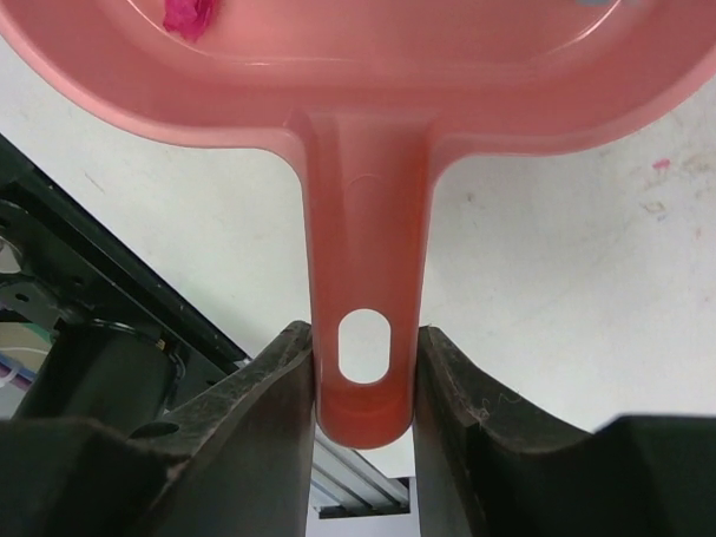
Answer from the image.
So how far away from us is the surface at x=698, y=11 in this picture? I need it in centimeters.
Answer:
9.2 centimeters
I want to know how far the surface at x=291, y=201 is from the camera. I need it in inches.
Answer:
8.0 inches
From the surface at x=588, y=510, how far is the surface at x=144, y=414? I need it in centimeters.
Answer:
23.7 centimeters
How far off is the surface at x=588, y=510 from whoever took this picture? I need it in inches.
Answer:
1.6 inches
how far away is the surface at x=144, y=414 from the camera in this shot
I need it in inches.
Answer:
9.4 inches
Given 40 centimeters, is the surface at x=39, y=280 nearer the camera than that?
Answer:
Yes
